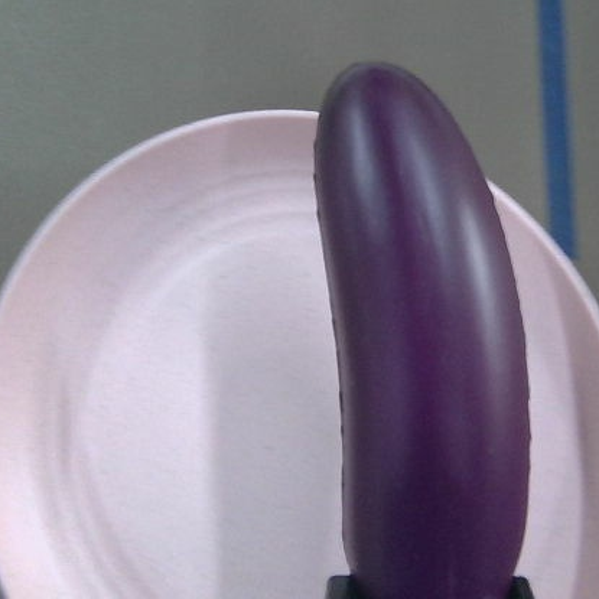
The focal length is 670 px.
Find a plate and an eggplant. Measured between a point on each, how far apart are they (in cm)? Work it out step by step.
Plate: at (137, 384), depth ≈ 25.4 cm
Eggplant: at (417, 341), depth ≈ 13.2 cm
Gap across the image ≈ 10.4 cm
Depth gap = 25.4 − 13.2 = 12.2 cm
Total distance = √(gap across the image² + depth gap²) = √(10.4² + 12.2²) = 16.0 cm
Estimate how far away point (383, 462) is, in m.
0.134
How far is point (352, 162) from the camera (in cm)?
14.3
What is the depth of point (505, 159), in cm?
25.0
